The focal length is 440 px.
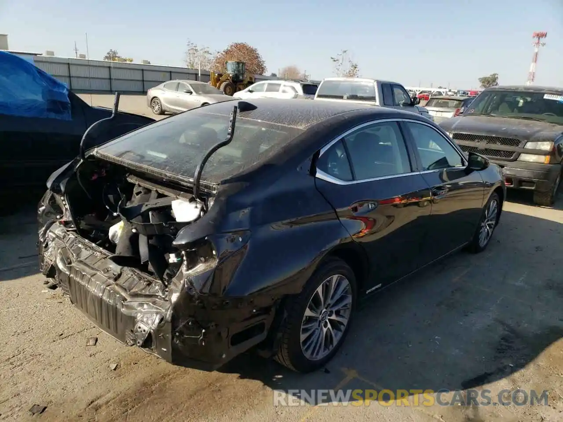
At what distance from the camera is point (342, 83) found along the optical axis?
41.4 feet

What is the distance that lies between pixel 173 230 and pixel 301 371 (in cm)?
122

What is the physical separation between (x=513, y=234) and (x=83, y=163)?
213 inches

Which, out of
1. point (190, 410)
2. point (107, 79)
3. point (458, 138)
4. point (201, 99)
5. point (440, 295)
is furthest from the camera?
point (107, 79)

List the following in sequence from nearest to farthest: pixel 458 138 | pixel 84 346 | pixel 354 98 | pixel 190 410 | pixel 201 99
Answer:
pixel 190 410 < pixel 84 346 < pixel 458 138 < pixel 354 98 < pixel 201 99

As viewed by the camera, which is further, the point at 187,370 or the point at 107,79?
the point at 107,79

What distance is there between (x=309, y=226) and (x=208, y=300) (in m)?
0.78

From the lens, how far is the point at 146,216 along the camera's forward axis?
283 centimetres

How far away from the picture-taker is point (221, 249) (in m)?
2.23

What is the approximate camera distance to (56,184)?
3.31 m

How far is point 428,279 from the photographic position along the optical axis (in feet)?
14.8

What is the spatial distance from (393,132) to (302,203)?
4.49 ft

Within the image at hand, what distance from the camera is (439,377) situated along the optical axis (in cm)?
301

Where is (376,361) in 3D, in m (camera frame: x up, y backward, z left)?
(-1.06, -3.11, -0.66)

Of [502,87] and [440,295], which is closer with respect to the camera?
[440,295]

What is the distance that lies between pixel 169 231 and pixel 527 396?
99.3 inches

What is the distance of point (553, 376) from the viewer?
310cm

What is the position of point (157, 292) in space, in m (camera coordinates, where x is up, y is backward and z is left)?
(-0.45, -2.46, 0.69)

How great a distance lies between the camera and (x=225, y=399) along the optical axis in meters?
2.66

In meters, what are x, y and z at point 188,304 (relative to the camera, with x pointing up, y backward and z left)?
(-0.47, -2.22, 0.46)

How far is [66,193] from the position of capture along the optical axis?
10.7ft

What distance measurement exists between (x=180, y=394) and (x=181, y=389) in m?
0.04
